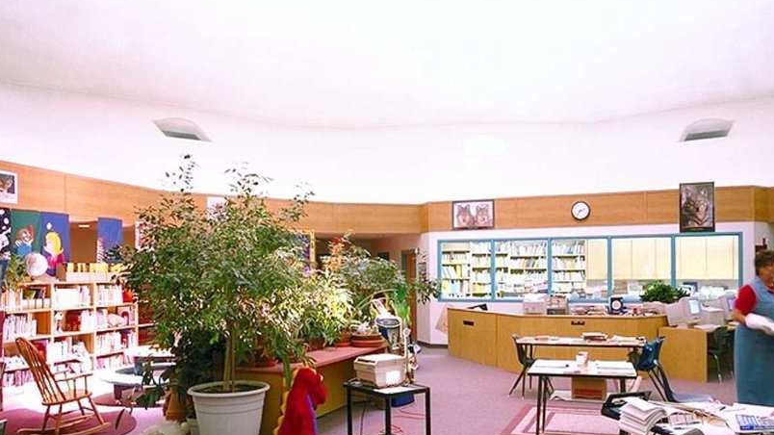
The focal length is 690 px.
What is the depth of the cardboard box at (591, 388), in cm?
688.3
